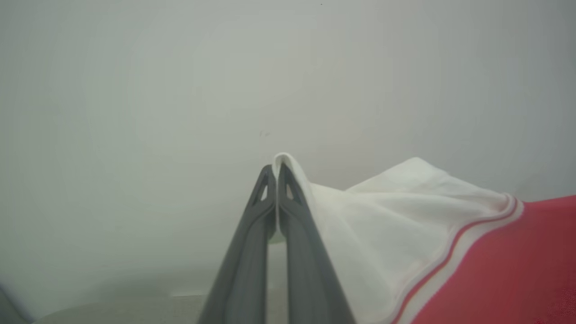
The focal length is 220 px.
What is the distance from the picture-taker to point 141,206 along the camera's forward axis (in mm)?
480

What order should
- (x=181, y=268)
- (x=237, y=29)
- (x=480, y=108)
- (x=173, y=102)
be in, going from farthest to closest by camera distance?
(x=181, y=268) → (x=480, y=108) → (x=173, y=102) → (x=237, y=29)

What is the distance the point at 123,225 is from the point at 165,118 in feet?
0.914

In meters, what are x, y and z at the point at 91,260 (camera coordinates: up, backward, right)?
(-0.239, -0.478, -0.441)

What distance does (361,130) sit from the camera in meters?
0.450

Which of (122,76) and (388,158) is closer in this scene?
(122,76)

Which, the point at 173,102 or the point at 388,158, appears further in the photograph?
the point at 388,158

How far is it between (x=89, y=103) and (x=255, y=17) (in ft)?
1.120

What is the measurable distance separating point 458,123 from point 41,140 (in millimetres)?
861

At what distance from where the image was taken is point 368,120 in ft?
1.458

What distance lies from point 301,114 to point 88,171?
0.458 meters

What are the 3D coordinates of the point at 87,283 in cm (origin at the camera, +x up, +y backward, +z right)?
(-29.2, -47.5, -45.1)

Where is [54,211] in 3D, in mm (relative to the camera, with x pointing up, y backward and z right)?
(-128, -469, -521)

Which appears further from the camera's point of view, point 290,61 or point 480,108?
point 480,108

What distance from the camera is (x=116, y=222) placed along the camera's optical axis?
0.485 meters

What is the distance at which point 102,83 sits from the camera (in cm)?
38.1

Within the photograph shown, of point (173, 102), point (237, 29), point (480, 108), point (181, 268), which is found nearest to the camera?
point (237, 29)

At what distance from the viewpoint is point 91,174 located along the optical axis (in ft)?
1.475

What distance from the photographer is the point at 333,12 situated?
0.370 metres

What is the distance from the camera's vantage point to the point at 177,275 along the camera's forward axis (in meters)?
0.528

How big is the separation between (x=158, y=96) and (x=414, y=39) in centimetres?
48.3

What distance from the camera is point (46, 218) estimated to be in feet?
1.556

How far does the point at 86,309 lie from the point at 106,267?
174 mm
